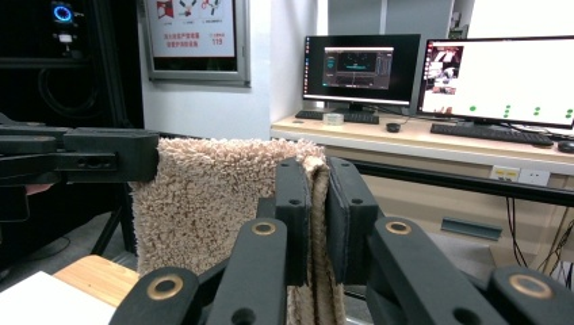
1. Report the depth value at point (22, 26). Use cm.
119
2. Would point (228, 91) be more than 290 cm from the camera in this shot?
nope
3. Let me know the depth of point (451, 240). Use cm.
177
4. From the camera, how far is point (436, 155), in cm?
116
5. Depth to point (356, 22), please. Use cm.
173
